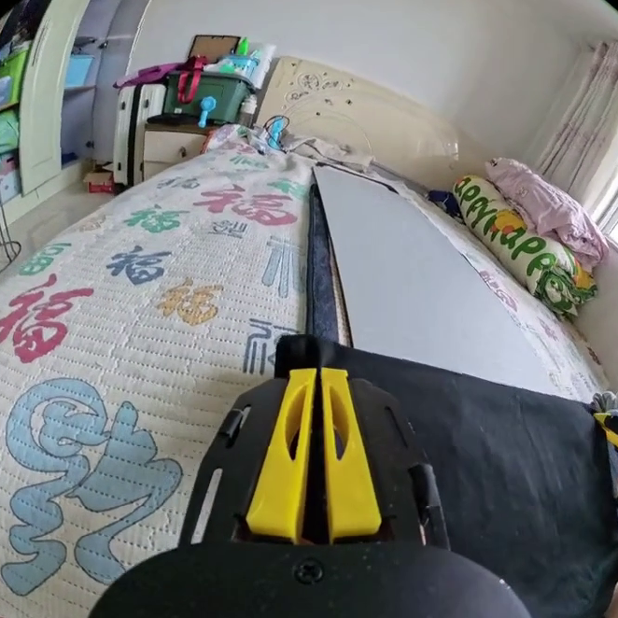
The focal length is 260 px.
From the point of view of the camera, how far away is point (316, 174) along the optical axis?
4.223 ft

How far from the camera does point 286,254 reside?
1.782ft

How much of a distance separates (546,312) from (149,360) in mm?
1919

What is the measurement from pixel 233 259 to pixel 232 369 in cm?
24.4

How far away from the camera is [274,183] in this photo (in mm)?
946

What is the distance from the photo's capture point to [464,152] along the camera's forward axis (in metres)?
2.23

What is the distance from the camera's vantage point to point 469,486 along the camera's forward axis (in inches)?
9.04

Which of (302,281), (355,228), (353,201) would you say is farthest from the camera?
(353,201)

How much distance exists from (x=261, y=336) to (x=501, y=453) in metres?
0.39

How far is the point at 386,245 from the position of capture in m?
0.73

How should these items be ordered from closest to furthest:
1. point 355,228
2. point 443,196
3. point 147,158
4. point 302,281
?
point 302,281 < point 355,228 < point 147,158 < point 443,196

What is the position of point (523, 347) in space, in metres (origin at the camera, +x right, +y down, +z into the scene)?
(0.588, 0.076, 0.573)

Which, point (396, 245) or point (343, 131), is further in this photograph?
point (343, 131)

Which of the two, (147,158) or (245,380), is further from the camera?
(147,158)

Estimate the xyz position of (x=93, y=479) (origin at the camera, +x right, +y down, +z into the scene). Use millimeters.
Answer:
(-205, 144, 158)

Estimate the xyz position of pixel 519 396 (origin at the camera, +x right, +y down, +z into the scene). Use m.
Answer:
(0.409, 0.146, 0.387)

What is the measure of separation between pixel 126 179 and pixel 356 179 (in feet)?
6.57

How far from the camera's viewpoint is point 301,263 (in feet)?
1.74

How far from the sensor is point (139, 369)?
0.26m

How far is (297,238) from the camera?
62.3cm

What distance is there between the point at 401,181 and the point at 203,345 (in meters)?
2.62

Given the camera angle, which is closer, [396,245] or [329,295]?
[329,295]

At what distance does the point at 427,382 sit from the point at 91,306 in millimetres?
496
